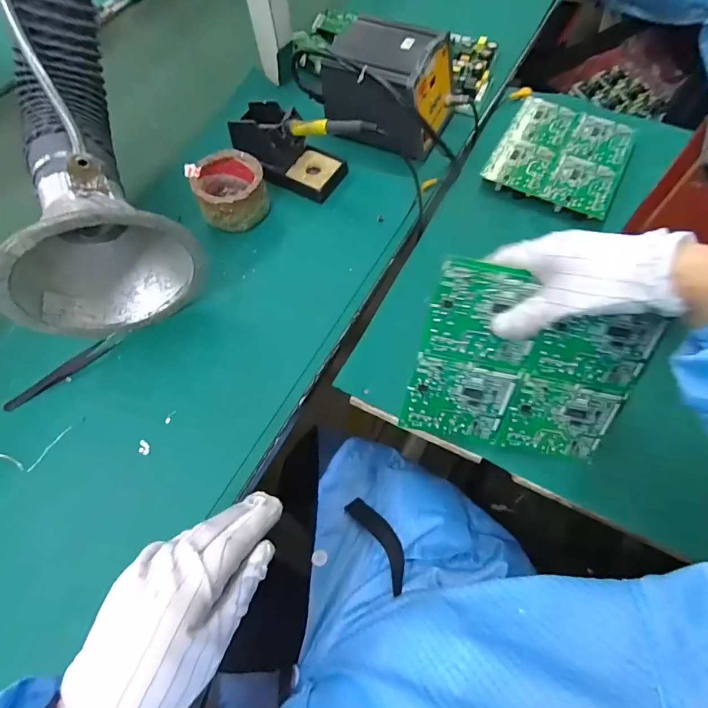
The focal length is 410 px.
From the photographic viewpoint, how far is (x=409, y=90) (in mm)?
496

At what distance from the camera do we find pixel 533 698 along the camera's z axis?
200 millimetres

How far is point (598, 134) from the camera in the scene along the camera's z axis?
586mm

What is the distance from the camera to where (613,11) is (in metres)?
1.358

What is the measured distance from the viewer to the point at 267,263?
508 mm

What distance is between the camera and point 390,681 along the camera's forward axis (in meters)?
0.248

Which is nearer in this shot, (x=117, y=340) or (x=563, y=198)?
(x=117, y=340)

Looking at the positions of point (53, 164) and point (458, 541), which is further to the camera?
point (458, 541)

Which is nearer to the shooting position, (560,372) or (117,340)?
(560,372)

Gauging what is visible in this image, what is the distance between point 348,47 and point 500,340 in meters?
0.433

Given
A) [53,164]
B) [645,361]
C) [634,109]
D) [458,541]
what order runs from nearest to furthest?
[645,361] < [53,164] < [458,541] < [634,109]

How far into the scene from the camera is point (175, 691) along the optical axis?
237 mm

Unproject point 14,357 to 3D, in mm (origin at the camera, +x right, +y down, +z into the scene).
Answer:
(-380, 4, 460)

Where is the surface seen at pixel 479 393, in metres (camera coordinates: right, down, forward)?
(0.116, 0.037, 0.380)

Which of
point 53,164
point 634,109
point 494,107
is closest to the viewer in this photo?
point 53,164

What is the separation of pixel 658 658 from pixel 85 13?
68.1cm

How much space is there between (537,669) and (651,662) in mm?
53

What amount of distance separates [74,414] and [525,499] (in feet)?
2.933

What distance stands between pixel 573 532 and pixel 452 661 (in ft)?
2.526

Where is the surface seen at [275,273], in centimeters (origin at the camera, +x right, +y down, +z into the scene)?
(-9.5, -9.8, 50.2)

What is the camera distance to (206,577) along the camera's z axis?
9.80 inches

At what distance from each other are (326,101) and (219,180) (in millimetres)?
182

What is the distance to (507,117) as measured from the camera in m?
0.627
